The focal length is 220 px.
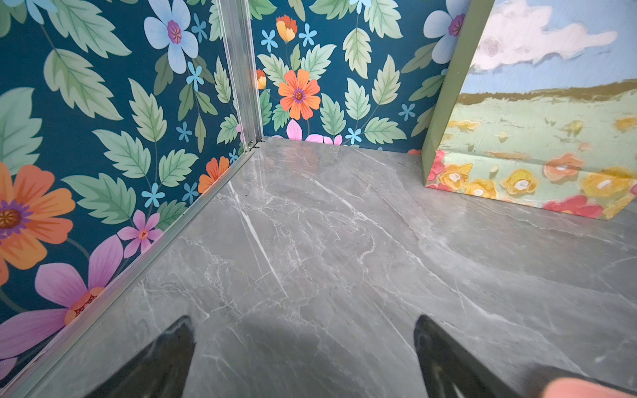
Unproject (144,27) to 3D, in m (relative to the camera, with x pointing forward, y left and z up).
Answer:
(0.270, 0.196, 0.199)

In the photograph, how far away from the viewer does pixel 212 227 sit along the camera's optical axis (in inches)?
10.79

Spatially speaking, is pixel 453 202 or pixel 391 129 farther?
pixel 391 129

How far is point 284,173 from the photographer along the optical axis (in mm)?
363

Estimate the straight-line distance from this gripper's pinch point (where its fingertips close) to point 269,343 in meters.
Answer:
0.103

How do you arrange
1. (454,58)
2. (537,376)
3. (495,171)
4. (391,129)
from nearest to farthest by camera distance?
(537,376)
(495,171)
(454,58)
(391,129)

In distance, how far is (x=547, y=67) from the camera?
218 mm

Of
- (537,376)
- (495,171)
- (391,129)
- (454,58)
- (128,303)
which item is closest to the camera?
(537,376)

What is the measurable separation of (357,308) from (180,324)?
0.152 m

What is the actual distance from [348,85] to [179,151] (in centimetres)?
30.9

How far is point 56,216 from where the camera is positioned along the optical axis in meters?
0.219

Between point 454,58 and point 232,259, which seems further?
point 454,58

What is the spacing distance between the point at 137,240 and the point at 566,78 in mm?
518

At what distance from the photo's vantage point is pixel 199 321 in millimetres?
190

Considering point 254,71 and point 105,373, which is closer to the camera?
point 105,373

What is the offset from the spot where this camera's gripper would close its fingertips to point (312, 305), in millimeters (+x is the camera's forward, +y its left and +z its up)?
(104, -7, -36)

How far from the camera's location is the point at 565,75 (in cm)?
21.7

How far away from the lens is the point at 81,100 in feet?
0.735

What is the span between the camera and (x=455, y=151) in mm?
288

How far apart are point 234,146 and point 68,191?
0.290 meters

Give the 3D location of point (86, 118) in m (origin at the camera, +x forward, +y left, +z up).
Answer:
(0.231, 0.227, 0.081)

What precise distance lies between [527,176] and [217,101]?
0.482 metres

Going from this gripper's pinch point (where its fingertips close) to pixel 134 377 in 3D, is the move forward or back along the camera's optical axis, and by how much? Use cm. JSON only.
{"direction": "back", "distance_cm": 3.1}

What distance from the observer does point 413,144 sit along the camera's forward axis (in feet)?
1.410

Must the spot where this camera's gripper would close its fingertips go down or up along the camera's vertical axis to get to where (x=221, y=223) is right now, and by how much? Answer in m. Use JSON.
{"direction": "up", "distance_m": 0.025}

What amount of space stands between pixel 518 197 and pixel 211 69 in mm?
498

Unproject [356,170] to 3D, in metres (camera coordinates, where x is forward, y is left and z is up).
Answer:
(0.366, -0.083, 0.047)
